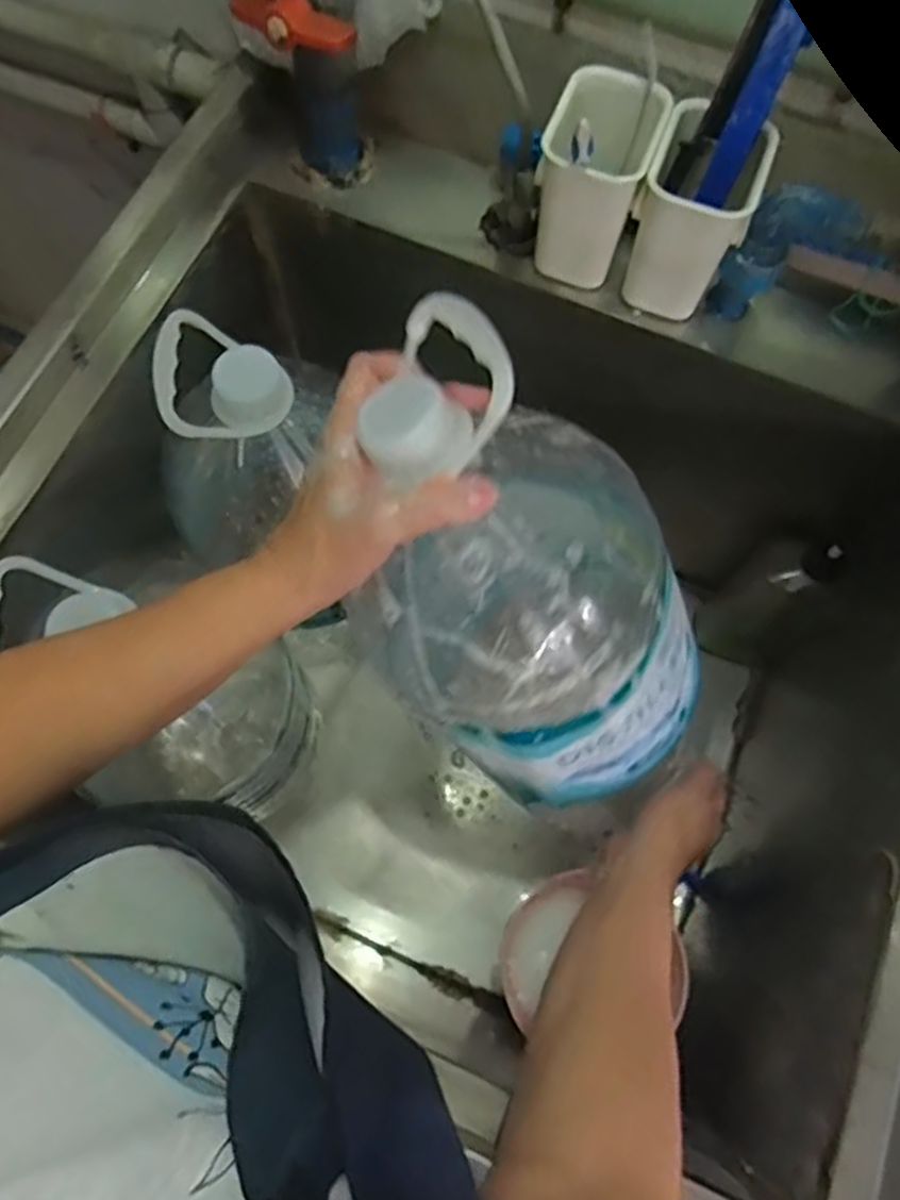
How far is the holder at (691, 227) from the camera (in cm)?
55.7
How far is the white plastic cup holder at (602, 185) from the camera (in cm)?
55.8
